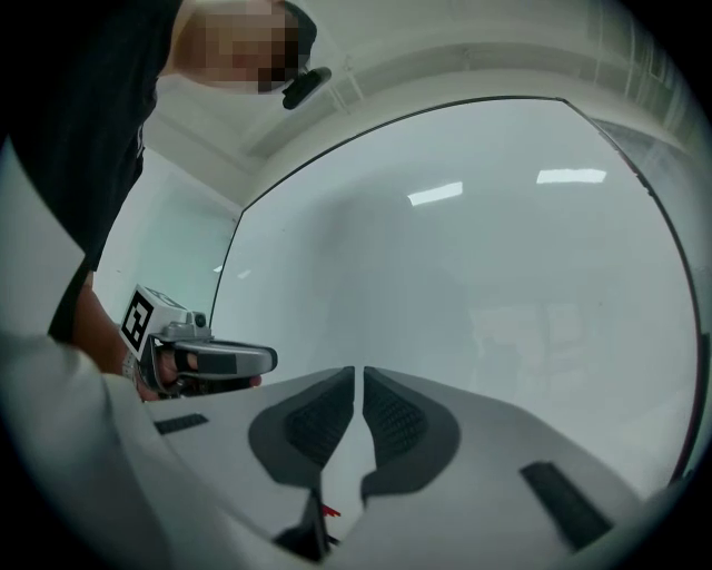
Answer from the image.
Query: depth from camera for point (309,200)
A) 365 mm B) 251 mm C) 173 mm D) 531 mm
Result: A
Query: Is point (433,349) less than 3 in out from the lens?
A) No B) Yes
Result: A
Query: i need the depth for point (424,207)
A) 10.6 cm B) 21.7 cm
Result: B
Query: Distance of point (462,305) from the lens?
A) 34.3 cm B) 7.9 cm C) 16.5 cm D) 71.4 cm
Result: C
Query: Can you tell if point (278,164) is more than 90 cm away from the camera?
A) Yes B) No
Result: A
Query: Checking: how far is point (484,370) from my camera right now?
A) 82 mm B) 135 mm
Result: B
